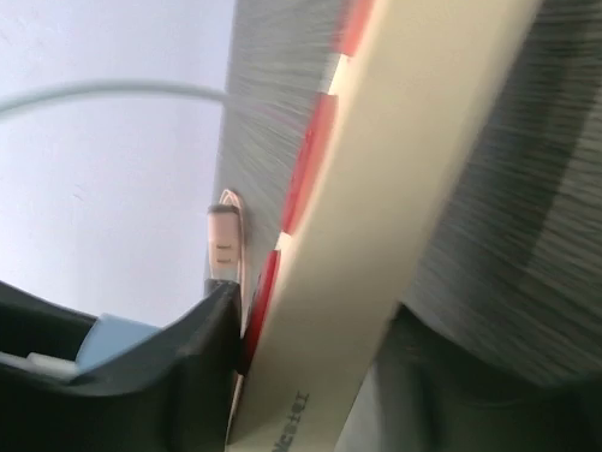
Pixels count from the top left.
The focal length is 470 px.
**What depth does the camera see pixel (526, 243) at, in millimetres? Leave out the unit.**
117

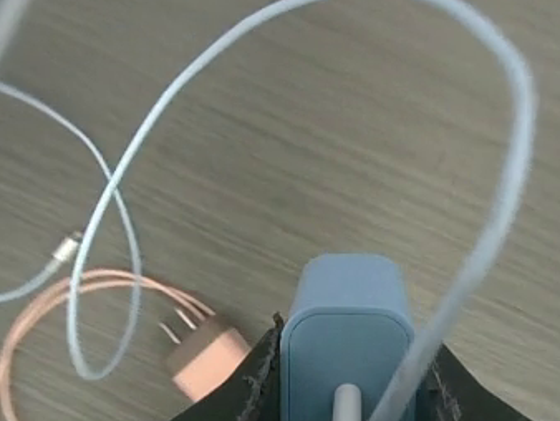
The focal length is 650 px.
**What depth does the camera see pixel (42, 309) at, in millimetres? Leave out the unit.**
398

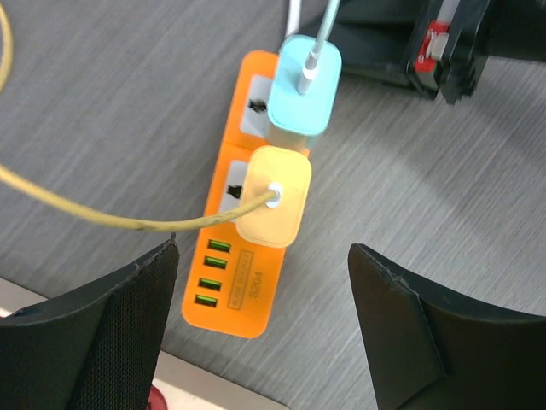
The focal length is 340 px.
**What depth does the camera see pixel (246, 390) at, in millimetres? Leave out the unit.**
211

